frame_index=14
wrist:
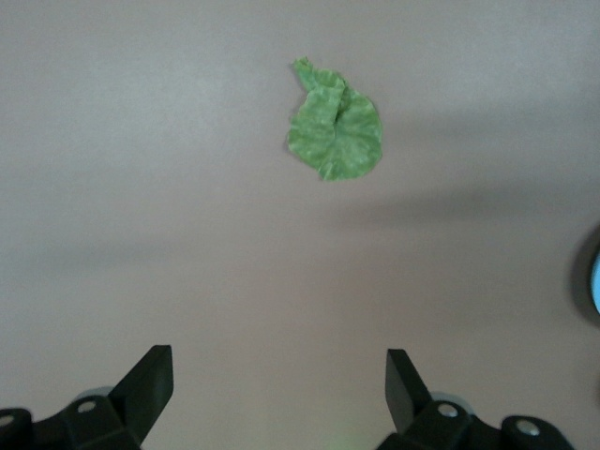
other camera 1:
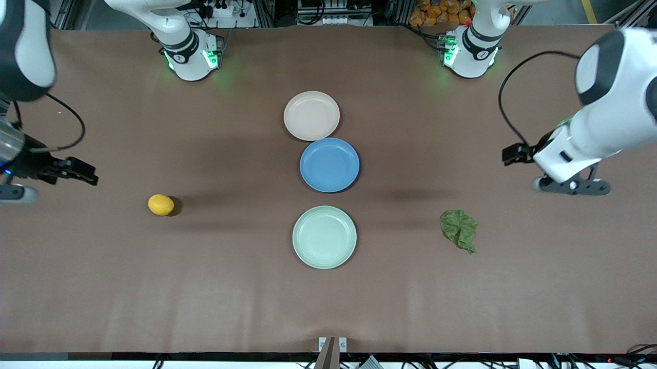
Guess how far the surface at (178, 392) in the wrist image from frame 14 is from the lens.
56.3 centimeters

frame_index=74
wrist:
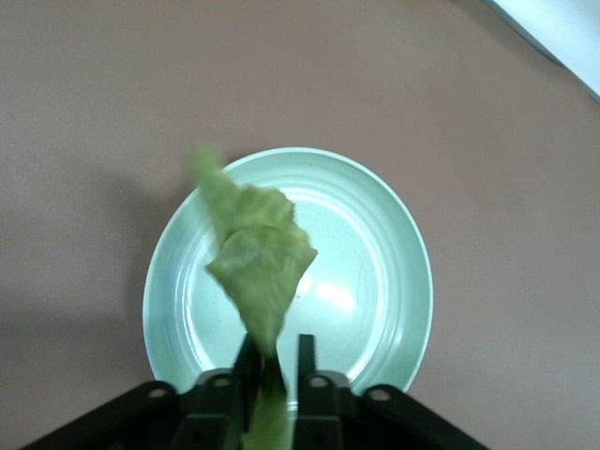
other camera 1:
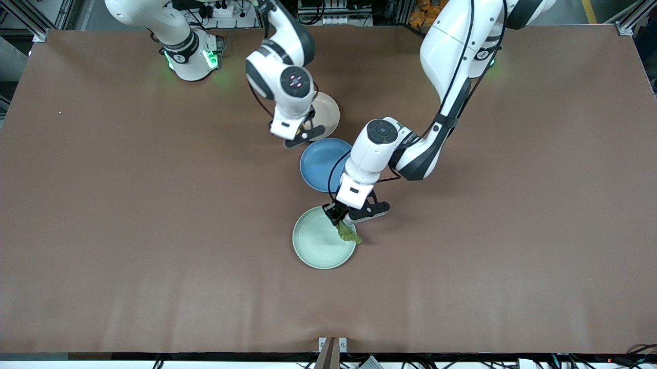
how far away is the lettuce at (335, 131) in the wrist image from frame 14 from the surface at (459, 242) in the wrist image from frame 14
22.0 centimeters

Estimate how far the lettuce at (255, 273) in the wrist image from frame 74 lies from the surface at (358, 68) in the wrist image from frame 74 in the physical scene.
22.9 centimeters

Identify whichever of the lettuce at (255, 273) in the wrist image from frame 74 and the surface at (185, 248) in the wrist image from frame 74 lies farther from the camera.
the surface at (185, 248) in the wrist image from frame 74

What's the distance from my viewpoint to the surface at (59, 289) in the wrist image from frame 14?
51.4 centimeters

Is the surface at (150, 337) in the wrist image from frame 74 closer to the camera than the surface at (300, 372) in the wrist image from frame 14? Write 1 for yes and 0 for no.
1

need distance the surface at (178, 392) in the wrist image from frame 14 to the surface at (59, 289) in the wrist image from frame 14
23.3 centimeters

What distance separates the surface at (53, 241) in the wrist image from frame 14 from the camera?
49.2 centimeters

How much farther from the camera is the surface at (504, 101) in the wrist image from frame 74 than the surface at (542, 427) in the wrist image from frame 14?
26.5 centimeters

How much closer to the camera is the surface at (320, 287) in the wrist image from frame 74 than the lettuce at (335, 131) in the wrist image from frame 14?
17.1 centimeters

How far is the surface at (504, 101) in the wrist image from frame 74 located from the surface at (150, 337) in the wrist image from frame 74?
37.6 centimeters

